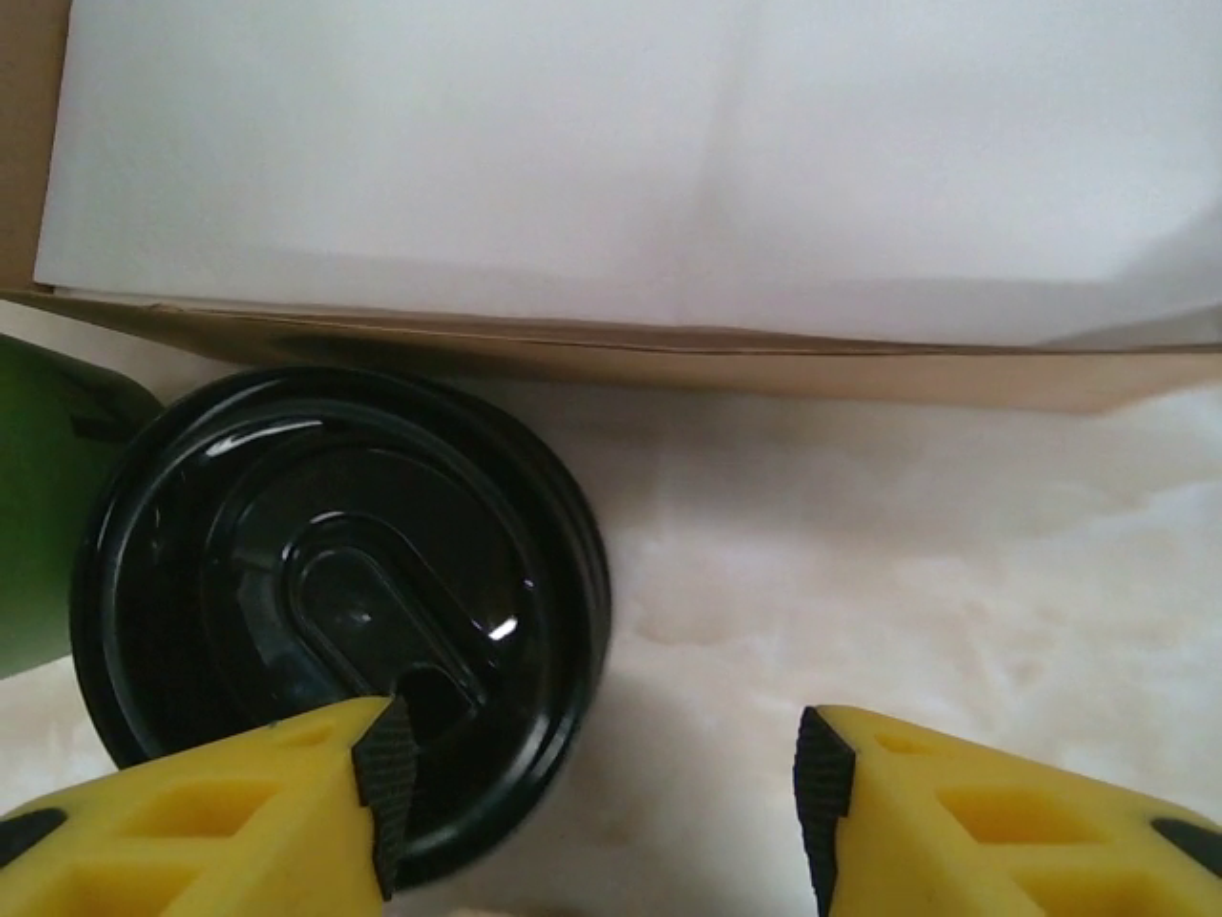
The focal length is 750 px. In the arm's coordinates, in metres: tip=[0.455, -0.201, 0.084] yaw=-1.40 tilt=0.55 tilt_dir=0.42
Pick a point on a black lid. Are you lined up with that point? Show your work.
Black lid: at (319, 535)
Where the gripper would land: (650, 650)
Error right in the image ≈ -0.060 m
Error up in the image ≈ 0.024 m
Image right, in the arm's axes = (cos(yaw), sin(yaw)) = (cos(-1.40), sin(-1.40)) = (0.170, -0.985)
Image up, in the arm's axes = (-sin(yaw), cos(yaw)) = (0.985, 0.170)
Move = error right * image right + error up * image up = -0.060 * (0.170, -0.985) + 0.024 * (0.985, 0.170) = (0.013, 0.063) m
Goal = tip + move = (0.455, -0.201) + (0.013, 0.063) = (0.468, -0.138) m
Distance to move = sqrt(0.013^2 + 0.063^2) = 0.064 m
Lined up (within 0.02 m)? 0.064 >= 0.02, so no
